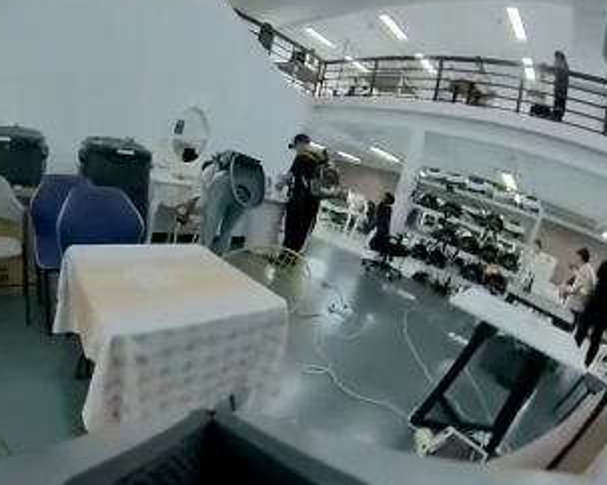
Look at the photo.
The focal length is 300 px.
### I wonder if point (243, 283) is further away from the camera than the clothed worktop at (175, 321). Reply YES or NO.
YES

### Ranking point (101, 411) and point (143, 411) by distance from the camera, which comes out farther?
point (143, 411)

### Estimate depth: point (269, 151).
3.93 metres

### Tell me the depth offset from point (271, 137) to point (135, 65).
-1.56 metres

